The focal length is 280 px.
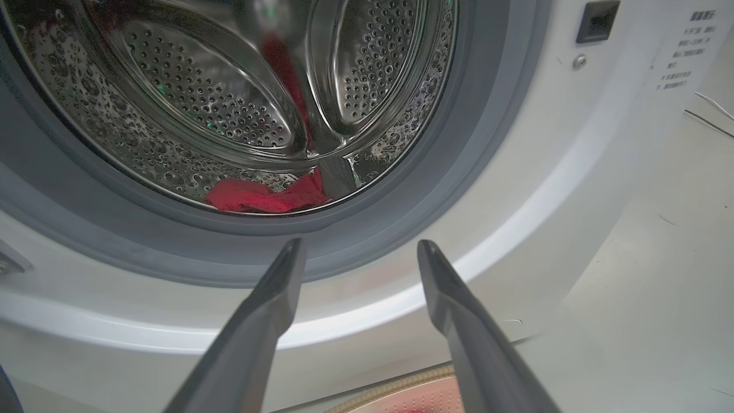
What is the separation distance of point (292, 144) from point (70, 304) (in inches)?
14.62

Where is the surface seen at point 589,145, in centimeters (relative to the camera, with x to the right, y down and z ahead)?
(15.4, -3.8, 18.9)

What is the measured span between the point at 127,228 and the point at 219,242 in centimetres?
6.0

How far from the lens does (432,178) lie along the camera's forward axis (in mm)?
201

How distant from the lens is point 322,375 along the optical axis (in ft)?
1.086

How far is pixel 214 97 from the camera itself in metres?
0.450

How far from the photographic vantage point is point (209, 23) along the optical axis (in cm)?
40.0

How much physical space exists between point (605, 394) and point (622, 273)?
0.785 feet

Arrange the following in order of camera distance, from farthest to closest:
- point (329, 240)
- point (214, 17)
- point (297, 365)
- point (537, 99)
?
point (214, 17) → point (297, 365) → point (329, 240) → point (537, 99)

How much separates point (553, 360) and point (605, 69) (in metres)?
0.428

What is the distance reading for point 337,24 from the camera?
0.398 meters

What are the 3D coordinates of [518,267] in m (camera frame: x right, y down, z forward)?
(0.143, 0.062, 0.262)

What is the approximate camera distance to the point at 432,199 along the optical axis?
0.664 ft

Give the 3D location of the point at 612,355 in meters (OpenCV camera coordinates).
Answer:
(0.371, 0.232, 0.408)

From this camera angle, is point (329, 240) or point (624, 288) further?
point (624, 288)

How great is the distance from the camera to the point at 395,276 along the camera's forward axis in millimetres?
263

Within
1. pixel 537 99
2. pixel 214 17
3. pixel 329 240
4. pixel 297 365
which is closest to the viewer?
pixel 537 99

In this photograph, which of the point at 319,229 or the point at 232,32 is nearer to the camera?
the point at 319,229

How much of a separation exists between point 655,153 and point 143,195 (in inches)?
15.21

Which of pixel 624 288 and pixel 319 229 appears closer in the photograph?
pixel 319 229

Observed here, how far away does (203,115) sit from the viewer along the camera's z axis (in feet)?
1.488

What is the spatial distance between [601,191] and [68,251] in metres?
0.378

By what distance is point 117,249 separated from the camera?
0.180m
